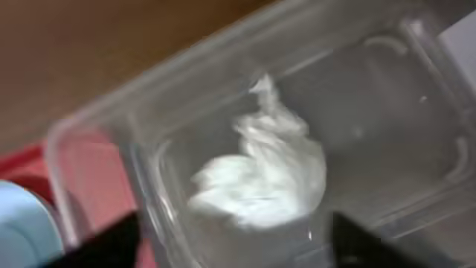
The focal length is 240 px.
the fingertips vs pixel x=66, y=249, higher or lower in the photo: higher
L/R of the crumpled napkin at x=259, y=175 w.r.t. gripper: right
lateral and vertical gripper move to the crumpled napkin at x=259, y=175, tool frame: right by 2.1 cm and down by 5.3 cm
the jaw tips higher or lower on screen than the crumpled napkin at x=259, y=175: lower
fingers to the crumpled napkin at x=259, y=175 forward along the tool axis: 10.9 cm
